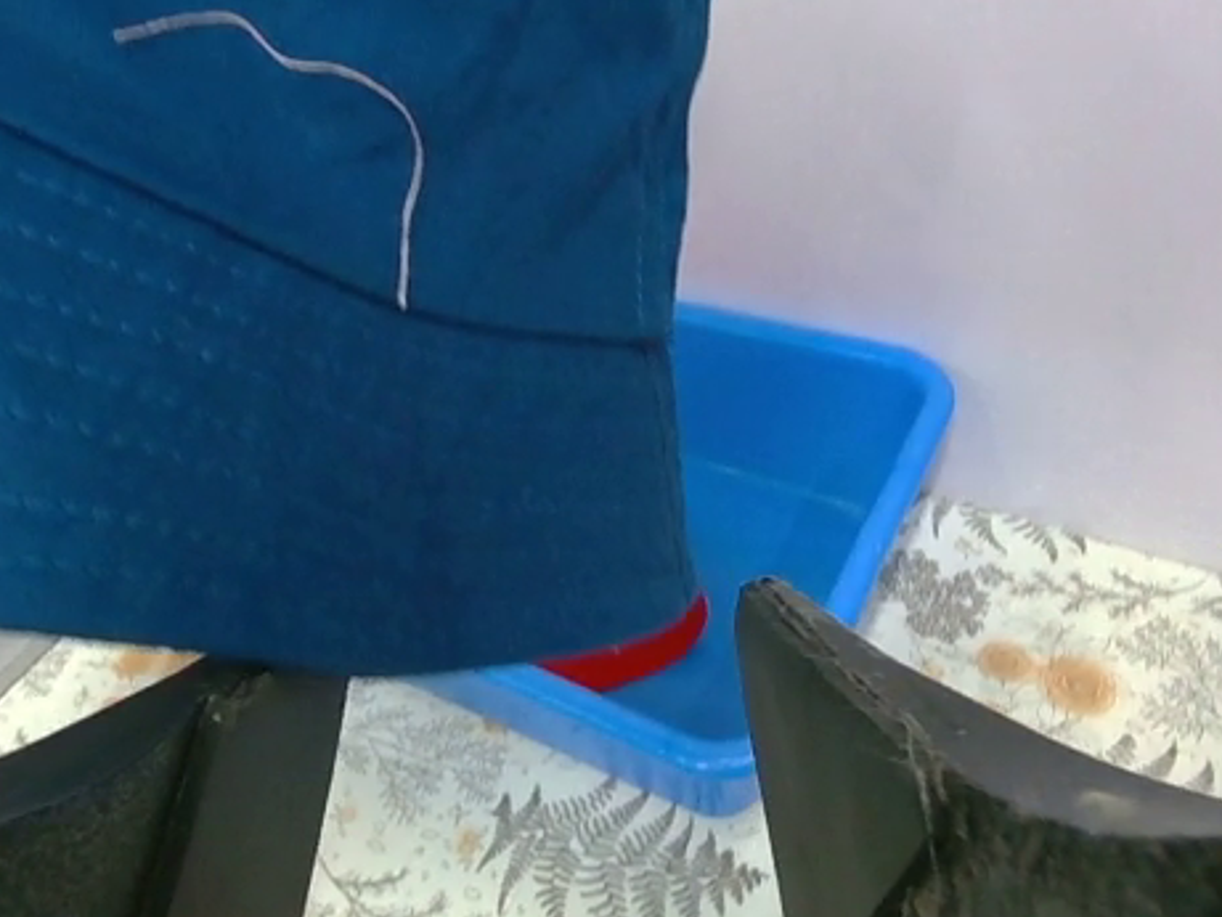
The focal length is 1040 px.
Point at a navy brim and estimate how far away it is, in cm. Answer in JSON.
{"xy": [64, 412], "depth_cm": 10.7}
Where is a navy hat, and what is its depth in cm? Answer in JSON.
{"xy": [234, 324], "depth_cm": 12.1}
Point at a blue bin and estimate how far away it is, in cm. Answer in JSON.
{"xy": [812, 430], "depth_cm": 68.8}
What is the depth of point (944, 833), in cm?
7.2
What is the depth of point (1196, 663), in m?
0.589
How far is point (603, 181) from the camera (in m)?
0.163
